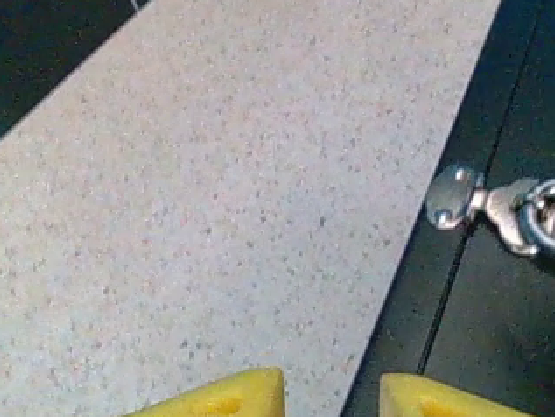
the table at (200, 123) distance to camera - 51 centimetres
range to the spot at pixel (489, 409) - 8 centimetres
closest between the spot at pixel (198, 225) and the spot at pixel (338, 6) - The spot at pixel (198, 225)
distance from the table at (200, 123) to the spot at pixel (146, 333) - 17 centimetres
further back: the spot at pixel (146, 333) or the spot at pixel (351, 97) - The spot at pixel (351, 97)
depth to the spot at pixel (69, 181) - 50 centimetres
